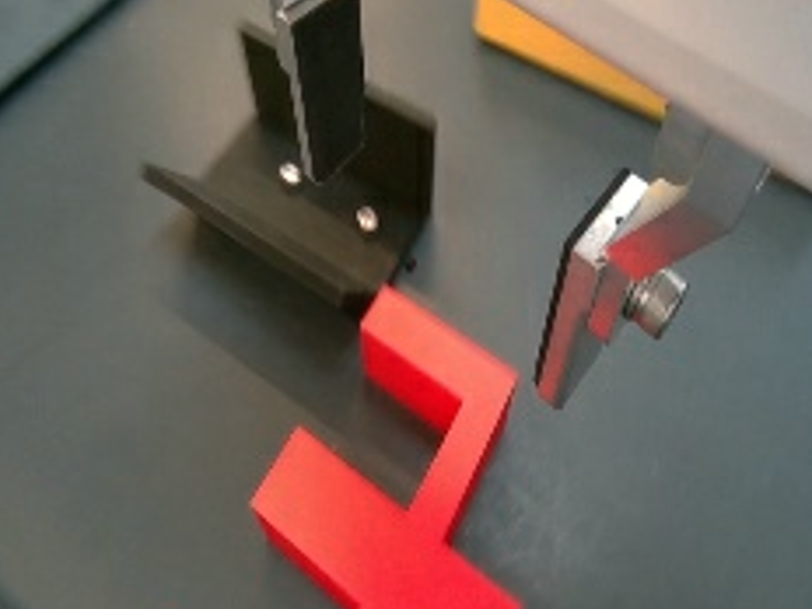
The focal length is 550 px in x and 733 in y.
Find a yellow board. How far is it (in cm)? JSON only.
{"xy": [498, 22], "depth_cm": 35.0}
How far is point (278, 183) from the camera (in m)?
0.304
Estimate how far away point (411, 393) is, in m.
0.249
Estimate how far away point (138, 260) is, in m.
0.292
